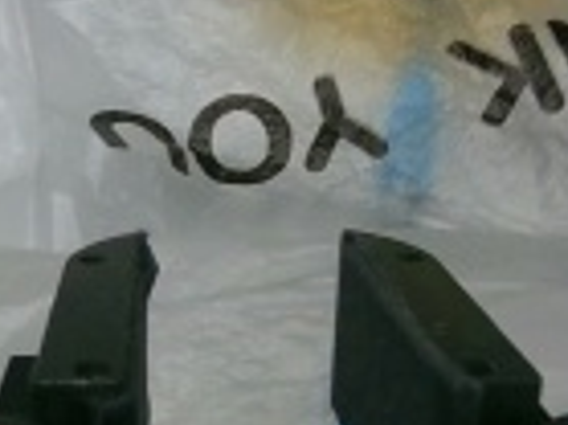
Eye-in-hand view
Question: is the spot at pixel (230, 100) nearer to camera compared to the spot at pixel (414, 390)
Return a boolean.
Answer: false

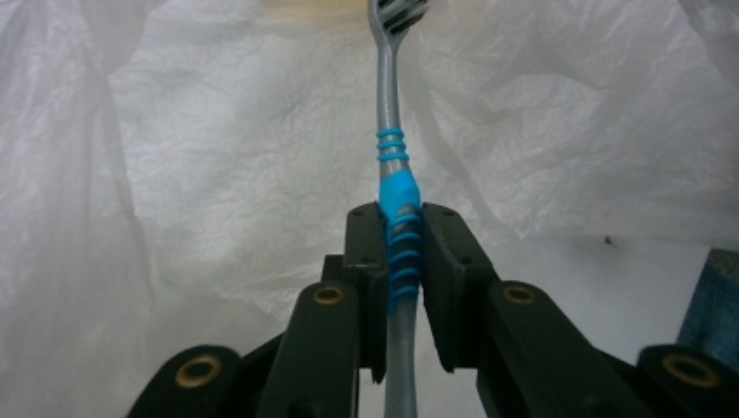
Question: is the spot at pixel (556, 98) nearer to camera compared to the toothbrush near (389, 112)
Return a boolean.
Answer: false

